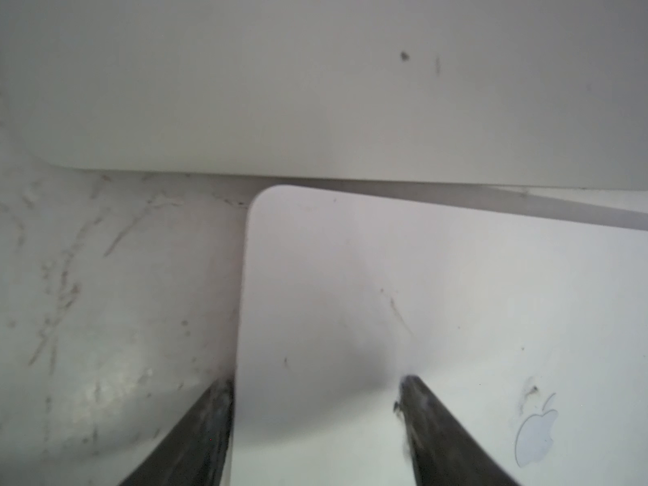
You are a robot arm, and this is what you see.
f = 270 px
[request] Is the lid at [393, 294] nearer to the point the photo was taken from than the spot at pixel [301, 148]? Format: JSON
[reply] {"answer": false}
[request] So how far away from us is the spot at pixel [491, 299] in this picture? Use centimeters. Format: JSON
[reply] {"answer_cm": 11.6}
[request] Depth of the spot at pixel [494, 435] minus depth of the spot at pixel [3, 168]? Use centimeters. Format: JSON
[reply] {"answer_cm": 7.1}
[request] Given 6 centimeters, is the spot at pixel [218, 194] nearer the camera than that? Format: JSON
[reply] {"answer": false}
[request] Checking: how far is the spot at pixel [84, 426] from my camera right now? Use centimeters. Format: JSON
[reply] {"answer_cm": 8.1}
[request] Could you estimate how far the spot at pixel [69, 284] is from the camera? Use centimeters. Format: JSON
[reply] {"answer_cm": 7.3}
